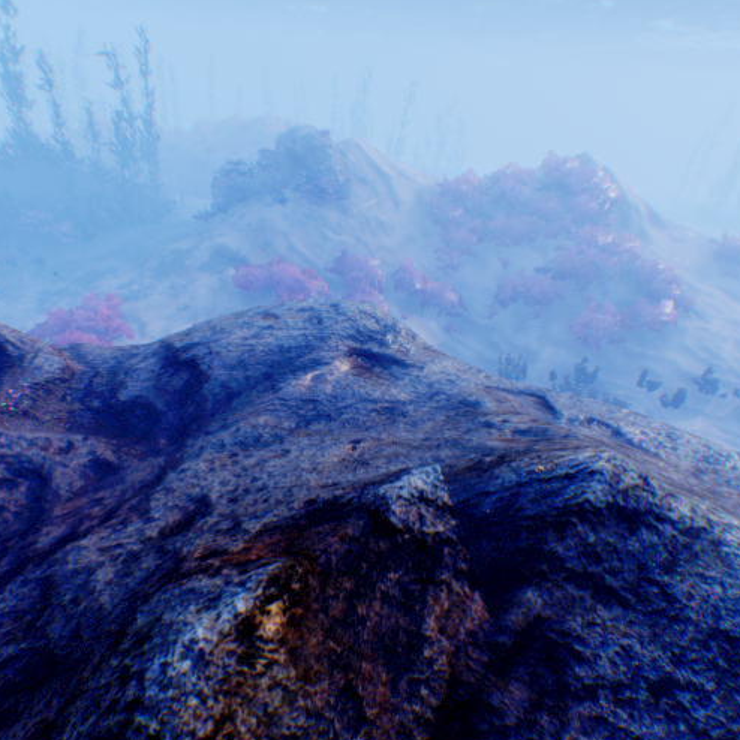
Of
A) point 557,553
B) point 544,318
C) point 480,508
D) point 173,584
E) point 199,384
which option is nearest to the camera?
point 173,584

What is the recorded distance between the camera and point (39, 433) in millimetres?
4075

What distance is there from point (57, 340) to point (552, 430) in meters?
11.2

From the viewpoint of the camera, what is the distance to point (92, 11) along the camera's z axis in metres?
57.1

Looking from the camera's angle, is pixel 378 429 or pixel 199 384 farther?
pixel 199 384

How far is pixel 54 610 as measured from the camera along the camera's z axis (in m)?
2.50

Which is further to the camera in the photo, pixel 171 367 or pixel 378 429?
pixel 171 367

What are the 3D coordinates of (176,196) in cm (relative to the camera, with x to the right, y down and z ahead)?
(-1122, -1000, 2723)

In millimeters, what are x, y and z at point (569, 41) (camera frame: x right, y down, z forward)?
(18952, -31238, 45932)

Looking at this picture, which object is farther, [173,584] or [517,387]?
[517,387]

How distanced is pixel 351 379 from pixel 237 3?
52277 millimetres

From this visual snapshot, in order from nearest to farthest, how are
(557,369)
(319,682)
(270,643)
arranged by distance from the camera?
(270,643), (319,682), (557,369)

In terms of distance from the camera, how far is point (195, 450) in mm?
4058

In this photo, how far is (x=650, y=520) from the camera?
2.67 m

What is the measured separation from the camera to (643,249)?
17.4 metres

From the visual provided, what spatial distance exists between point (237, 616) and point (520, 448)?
2251mm

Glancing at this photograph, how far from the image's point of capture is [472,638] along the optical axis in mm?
2294

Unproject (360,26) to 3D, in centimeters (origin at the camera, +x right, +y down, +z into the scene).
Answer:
(-103, -3537, 4897)

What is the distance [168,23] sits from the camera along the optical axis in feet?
201

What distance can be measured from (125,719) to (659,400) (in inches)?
546

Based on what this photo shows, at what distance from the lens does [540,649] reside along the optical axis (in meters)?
2.44

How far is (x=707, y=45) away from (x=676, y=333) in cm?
4300

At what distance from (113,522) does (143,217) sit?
2131cm
